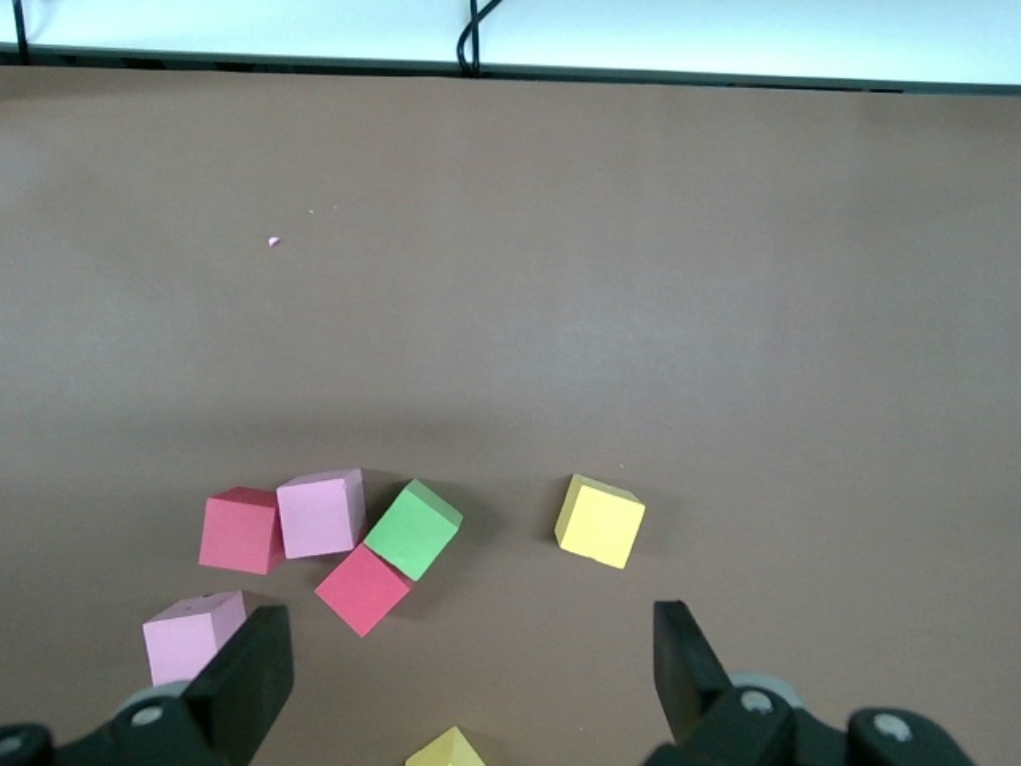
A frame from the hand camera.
(1) Going by the picture, should the pink block at 243,538 be shifted right or left to make it more off-centre?
Solution: left
(2) Copying the photo's arrangement of the yellow foam cube at 600,514 and the red block at 362,589 onto a shelf, which side would the yellow foam cube at 600,514 occupy, right or left?
Solution: right
(3) To line the pink block at 243,538 up horizontally with the yellow foam cube at 600,514 in the image, which way should it slide, right or left?
Solution: right
